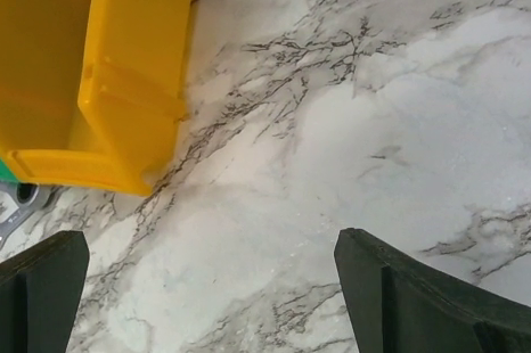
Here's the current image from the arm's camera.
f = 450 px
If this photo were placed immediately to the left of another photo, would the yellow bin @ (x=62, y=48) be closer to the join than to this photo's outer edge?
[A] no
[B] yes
[A] no

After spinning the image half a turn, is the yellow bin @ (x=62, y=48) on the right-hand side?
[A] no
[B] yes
[B] yes

